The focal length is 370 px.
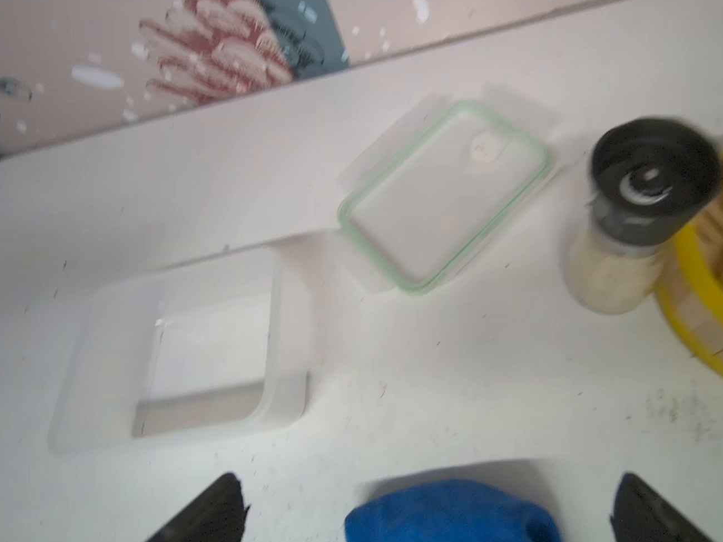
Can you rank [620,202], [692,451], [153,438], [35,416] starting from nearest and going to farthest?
[620,202] < [692,451] < [153,438] < [35,416]

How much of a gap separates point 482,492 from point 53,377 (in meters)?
0.465

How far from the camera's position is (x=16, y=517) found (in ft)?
1.300

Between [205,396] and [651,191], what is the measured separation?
15.28 inches

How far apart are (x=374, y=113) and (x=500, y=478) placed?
392 millimetres

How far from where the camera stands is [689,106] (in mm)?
320

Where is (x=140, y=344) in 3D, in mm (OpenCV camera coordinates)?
(-225, 73, 434)

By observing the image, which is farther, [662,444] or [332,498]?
[332,498]

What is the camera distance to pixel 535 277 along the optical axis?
0.307m

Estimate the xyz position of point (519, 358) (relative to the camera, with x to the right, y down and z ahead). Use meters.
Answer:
(0.128, 0.066, 0.284)

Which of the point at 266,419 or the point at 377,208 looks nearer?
the point at 266,419

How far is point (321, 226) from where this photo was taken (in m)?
0.417

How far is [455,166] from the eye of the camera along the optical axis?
388 millimetres

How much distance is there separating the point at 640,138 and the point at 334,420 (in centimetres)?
29.0

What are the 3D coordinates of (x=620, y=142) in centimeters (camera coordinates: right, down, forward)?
(14.9, -6.9, 19.5)

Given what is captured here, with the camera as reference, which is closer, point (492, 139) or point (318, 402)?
point (318, 402)

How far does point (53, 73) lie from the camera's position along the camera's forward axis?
2.144 ft

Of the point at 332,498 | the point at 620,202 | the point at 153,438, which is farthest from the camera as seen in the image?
the point at 153,438

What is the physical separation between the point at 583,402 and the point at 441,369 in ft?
0.362

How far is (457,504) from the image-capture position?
227 mm

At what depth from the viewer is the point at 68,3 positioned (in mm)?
576

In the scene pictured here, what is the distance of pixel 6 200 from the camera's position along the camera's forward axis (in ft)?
2.169

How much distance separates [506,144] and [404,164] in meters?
0.110
